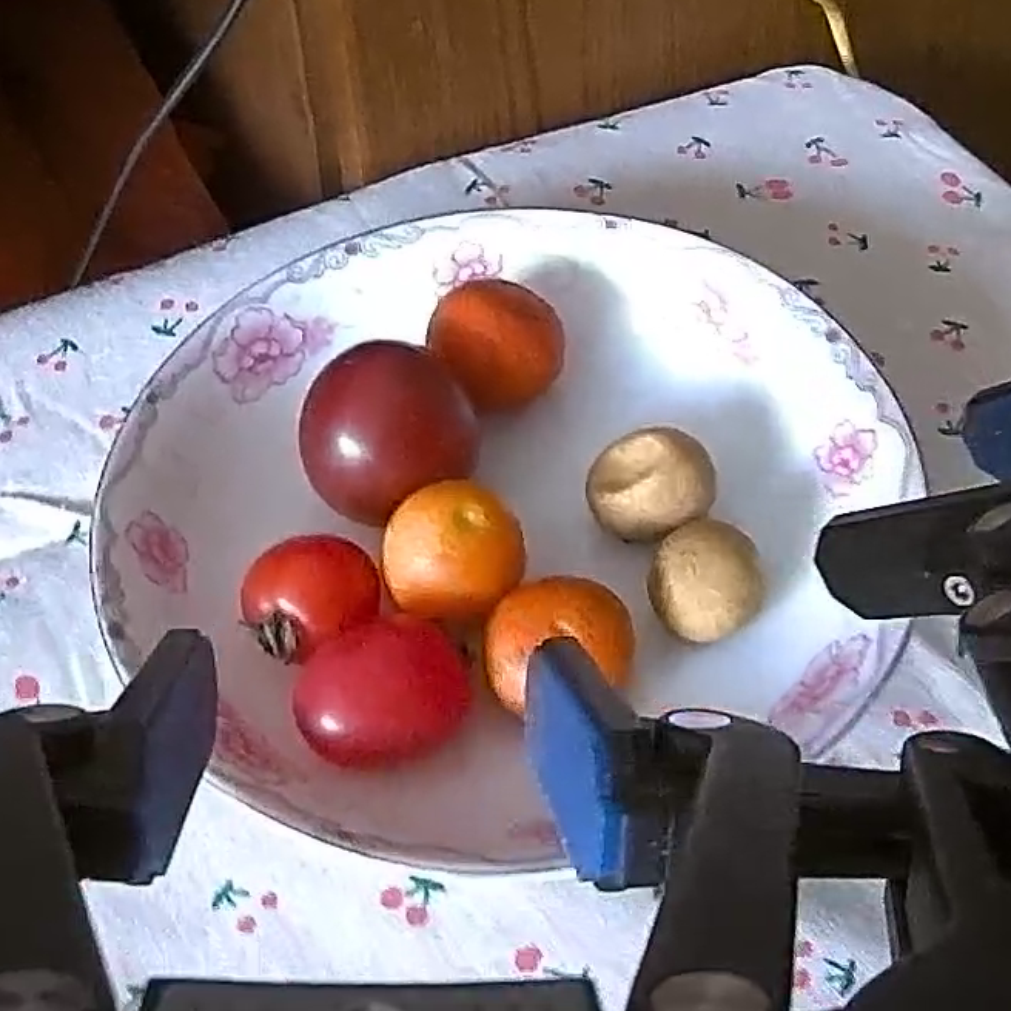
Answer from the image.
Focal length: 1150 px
1. What depth would a depth sensor at the camera report for the big dark red tomato at (x=390, y=426)? Use centimeters. Number only.
24.9
2. Does a 1 cm opening suffice to grasp the small orange fruit at (x=450, y=550) across its width? Answer yes or no.
No
3. Could you check which is nearer to the camera, the white floral plate at (x=689, y=335) or the small orange fruit at (x=450, y=550)?
small orange fruit
